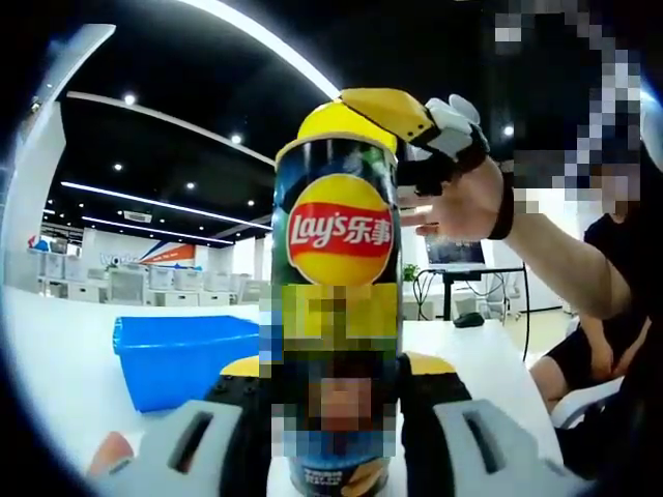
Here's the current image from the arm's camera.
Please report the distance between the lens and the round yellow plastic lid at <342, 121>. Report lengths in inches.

4.3 inches.

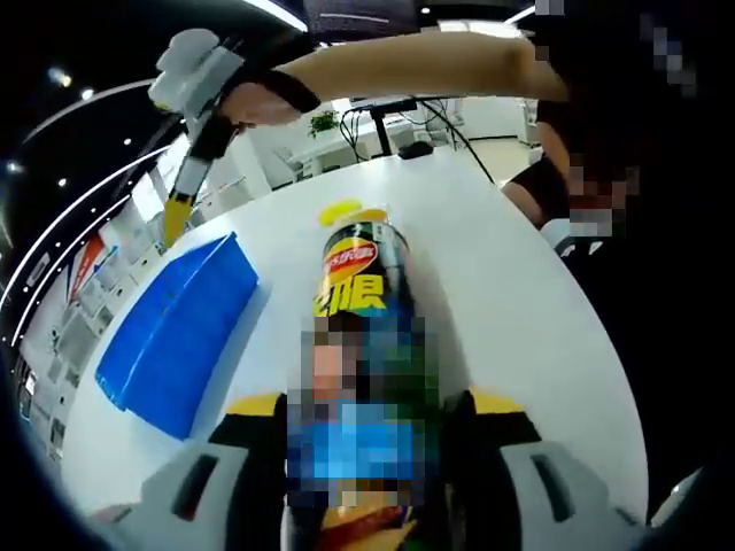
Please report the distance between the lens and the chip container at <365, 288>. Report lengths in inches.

4.4 inches.

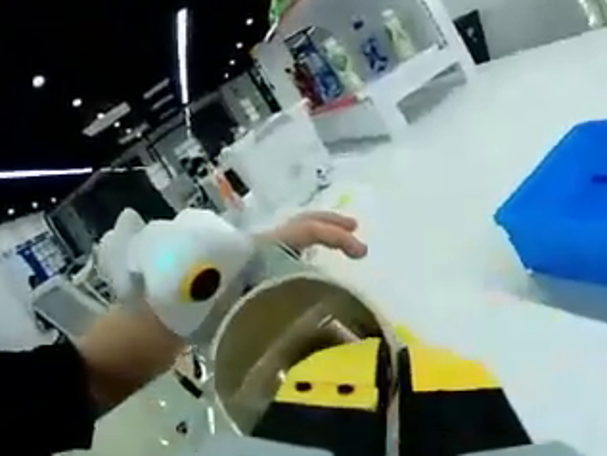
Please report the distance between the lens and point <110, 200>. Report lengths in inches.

259.3 inches.

